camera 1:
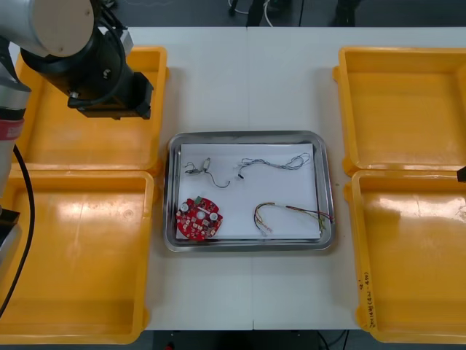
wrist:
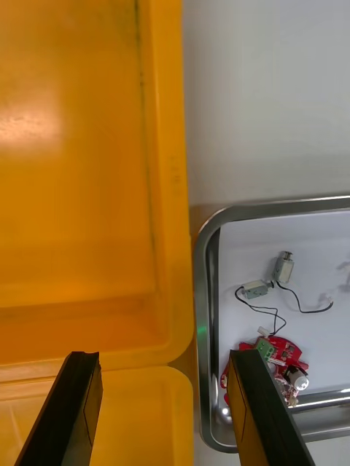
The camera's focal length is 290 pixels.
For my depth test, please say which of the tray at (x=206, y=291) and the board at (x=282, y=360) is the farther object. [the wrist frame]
As for the tray at (x=206, y=291) and the board at (x=282, y=360), the farther away is the board.
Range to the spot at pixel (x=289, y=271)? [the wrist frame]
The spot at pixel (x=289, y=271) lies at roughly 0.264 m from the camera.
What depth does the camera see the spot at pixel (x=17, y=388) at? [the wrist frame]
In camera coordinates, the spot at pixel (x=17, y=388) has a depth of 0.196 m.
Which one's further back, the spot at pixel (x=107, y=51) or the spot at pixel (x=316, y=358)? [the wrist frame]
Between the spot at pixel (x=316, y=358) and the spot at pixel (x=107, y=51), the one that lies farther from the camera is the spot at pixel (x=316, y=358).
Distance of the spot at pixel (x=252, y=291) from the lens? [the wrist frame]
By my estimate, the spot at pixel (x=252, y=291) is 0.267 m from the camera.
